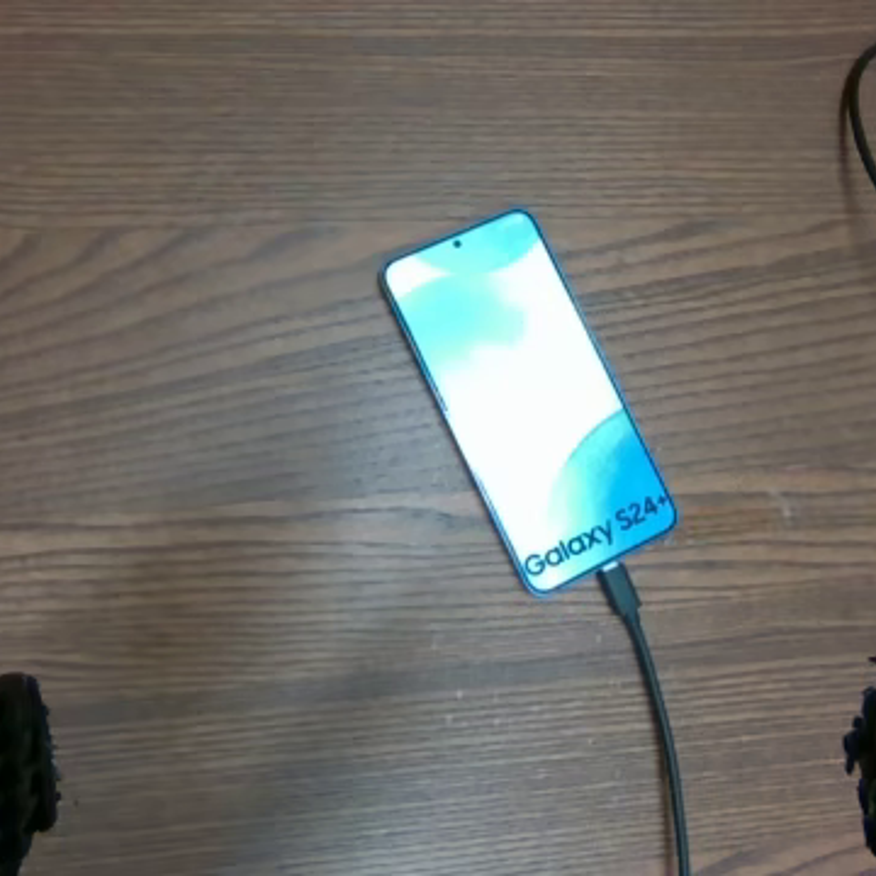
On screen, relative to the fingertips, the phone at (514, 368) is higher.
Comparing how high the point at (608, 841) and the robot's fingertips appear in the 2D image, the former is lower.
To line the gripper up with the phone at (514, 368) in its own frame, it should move 3.6 cm to the right and 5.1 cm down.
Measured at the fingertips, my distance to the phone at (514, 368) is 25.8 cm.
